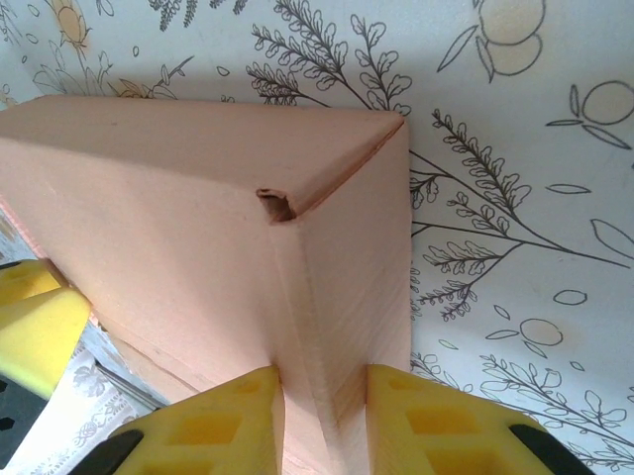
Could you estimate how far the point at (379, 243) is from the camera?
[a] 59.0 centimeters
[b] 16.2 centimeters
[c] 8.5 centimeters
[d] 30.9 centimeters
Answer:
c
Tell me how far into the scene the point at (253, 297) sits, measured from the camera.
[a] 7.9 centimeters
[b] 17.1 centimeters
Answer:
a
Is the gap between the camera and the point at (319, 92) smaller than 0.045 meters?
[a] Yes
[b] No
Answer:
b
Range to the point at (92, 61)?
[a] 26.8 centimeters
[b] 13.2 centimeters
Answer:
b
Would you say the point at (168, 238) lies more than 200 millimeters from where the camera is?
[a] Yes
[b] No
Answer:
b
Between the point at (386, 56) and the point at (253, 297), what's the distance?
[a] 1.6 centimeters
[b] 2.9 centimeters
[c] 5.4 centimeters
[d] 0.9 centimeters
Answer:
c
